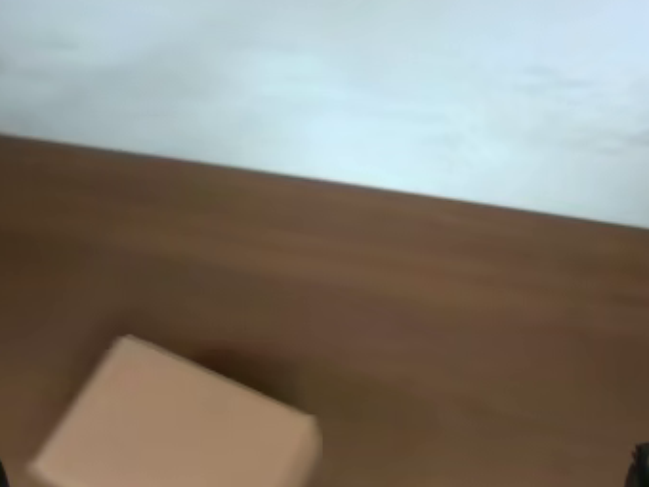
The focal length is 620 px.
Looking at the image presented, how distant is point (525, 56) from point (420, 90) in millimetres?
111

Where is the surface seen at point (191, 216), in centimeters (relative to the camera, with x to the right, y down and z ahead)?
(-16.8, -3.3, 78.3)

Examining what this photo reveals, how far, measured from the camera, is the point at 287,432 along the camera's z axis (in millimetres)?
507

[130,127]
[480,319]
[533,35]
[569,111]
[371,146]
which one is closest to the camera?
[533,35]

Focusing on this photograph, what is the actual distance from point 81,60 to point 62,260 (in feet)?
0.792

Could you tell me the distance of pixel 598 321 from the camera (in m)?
0.672

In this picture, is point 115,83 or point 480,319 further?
point 115,83

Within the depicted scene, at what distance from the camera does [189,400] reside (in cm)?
52.8

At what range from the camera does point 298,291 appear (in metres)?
0.712

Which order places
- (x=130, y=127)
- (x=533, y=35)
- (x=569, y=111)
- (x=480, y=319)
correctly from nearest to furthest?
1. (x=533, y=35)
2. (x=569, y=111)
3. (x=480, y=319)
4. (x=130, y=127)

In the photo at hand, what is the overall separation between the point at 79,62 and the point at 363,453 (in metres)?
0.551

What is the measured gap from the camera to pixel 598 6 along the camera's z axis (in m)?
0.537

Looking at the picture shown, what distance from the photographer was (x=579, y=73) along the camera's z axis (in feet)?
1.954

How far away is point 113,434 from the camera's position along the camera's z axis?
511 millimetres

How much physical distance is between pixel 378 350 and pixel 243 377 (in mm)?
147

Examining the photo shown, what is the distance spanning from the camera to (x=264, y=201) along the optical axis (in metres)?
0.792

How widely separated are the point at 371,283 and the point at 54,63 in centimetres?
46.4

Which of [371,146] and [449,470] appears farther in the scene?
[371,146]

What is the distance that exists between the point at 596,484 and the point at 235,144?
21.82 inches

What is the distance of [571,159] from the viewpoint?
0.684m

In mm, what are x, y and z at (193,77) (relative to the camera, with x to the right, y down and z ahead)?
(-151, -191, 716)

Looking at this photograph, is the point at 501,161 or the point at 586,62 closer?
the point at 586,62

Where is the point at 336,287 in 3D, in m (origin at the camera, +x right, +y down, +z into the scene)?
(0.014, 0.051, 0.713)
